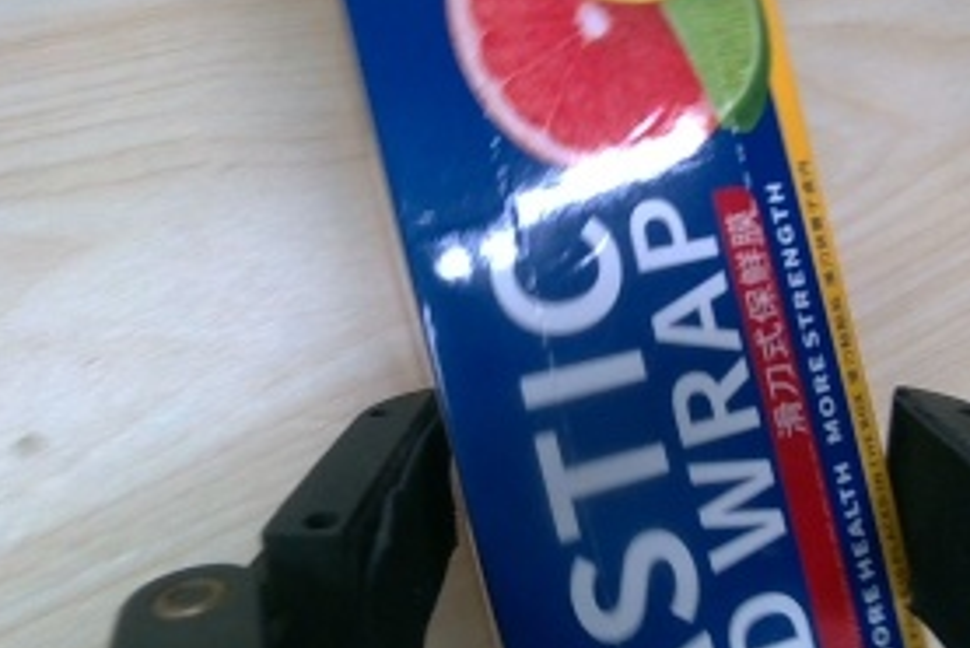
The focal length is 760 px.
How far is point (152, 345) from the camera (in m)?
0.116
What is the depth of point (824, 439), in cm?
8.7
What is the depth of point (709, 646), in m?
0.084
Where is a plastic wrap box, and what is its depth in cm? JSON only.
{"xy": [677, 485], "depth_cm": 8.4}
